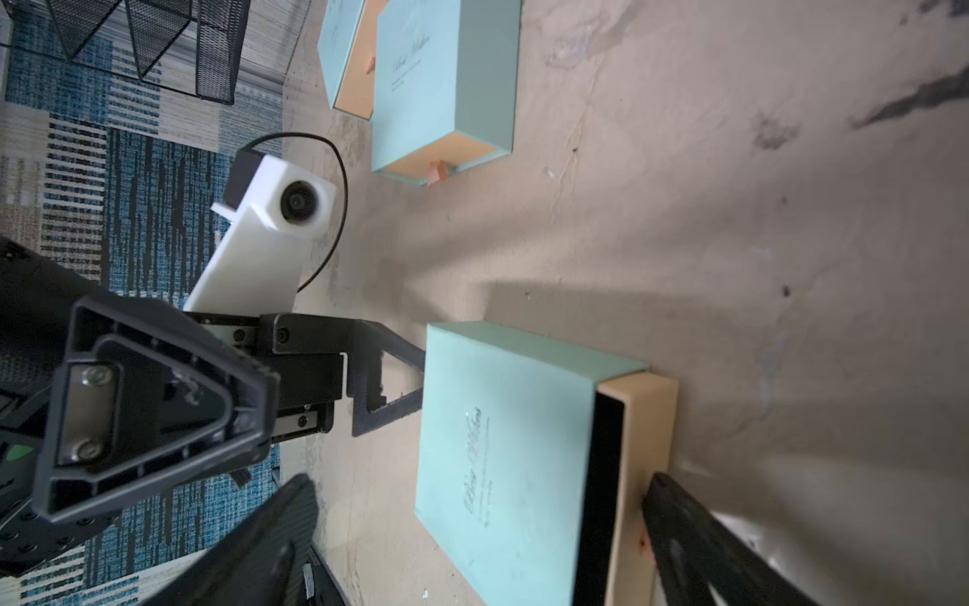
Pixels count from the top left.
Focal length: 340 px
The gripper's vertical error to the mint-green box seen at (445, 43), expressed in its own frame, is 12 cm up.
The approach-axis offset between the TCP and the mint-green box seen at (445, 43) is 13 cm.
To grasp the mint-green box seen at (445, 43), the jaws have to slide left.
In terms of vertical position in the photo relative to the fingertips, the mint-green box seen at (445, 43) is further up.
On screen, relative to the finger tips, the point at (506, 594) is lower.
